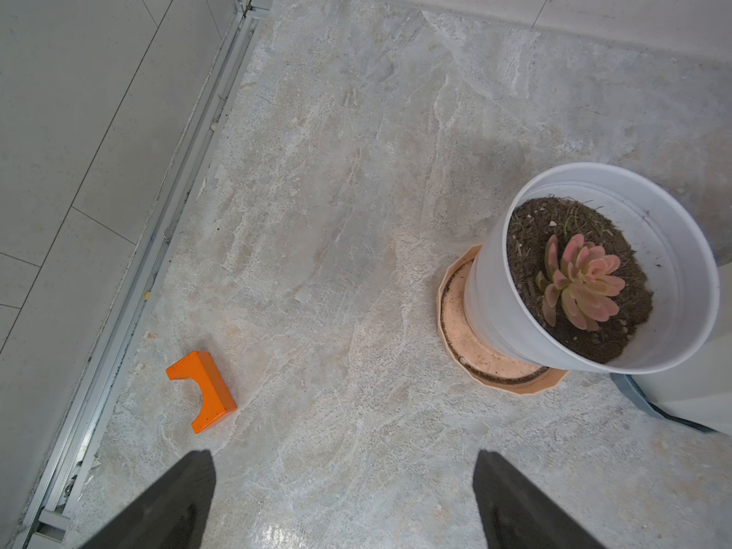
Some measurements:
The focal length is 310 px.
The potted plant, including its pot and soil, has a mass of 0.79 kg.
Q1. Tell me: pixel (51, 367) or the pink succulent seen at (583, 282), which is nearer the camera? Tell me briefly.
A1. Closer: the pink succulent seen at (583, 282)

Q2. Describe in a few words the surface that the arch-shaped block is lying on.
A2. Grey stone-look floor

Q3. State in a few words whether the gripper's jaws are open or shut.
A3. Open, holding nothing

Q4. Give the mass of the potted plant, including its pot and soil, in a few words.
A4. 0.79 kg

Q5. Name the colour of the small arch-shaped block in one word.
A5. Orange

